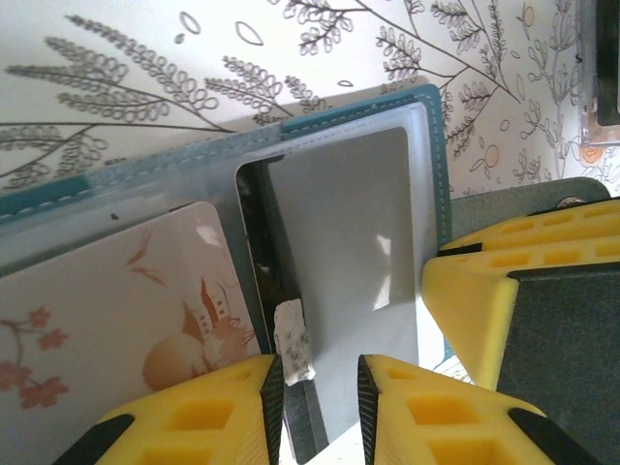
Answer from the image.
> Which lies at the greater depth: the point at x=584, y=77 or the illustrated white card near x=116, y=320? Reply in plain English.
In this photo, of the point at x=584, y=77 and the illustrated white card near x=116, y=320, the more distant one is the point at x=584, y=77.
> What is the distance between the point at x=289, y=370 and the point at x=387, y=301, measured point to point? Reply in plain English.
The point at x=289, y=370 and the point at x=387, y=301 are 3.8 cm apart.
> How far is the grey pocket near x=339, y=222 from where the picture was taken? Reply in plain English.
In camera coordinates, the grey pocket near x=339, y=222 has a depth of 9.9 cm.
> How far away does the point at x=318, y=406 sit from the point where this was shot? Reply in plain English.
The point at x=318, y=406 appears at a camera distance of 10.5 cm.
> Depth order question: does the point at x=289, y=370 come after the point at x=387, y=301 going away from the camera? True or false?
false
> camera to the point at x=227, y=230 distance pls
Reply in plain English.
The point at x=227, y=230 sits 8.1 cm from the camera.
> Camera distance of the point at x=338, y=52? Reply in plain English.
The distance between the lens and the point at x=338, y=52 is 9.9 cm.
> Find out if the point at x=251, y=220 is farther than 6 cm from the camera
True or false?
true
